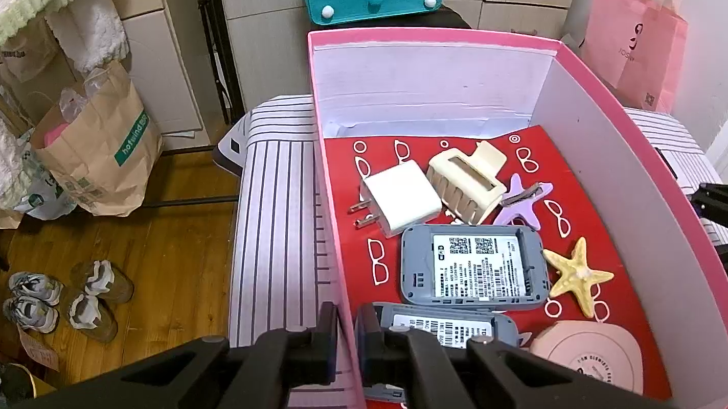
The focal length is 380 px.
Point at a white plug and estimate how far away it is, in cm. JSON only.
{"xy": [400, 199], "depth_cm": 25.1}
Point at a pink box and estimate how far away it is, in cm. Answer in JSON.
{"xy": [380, 81], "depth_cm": 27.3}
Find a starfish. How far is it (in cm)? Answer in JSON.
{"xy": [578, 279], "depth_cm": 21.1}
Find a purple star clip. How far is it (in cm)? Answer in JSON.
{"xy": [516, 203], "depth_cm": 25.8}
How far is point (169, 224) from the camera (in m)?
1.095
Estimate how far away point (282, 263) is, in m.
0.251
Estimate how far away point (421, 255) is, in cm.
24.0
